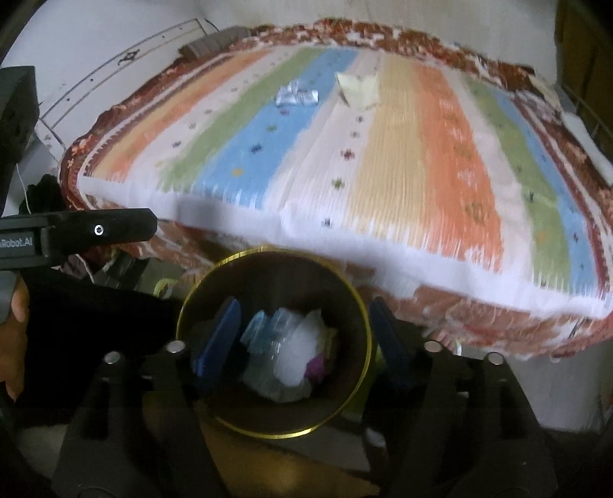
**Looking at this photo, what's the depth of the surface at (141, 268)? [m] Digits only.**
0.872

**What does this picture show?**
A gripper is held in front of a bed with a colorful striped cover, above a dark round bin with crumpled plastic inside.

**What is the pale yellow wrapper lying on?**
The striped bedspread

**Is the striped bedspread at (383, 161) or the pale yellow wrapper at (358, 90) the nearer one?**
striped bedspread

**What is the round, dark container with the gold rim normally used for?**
Holding trash

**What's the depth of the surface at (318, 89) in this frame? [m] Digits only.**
0.459

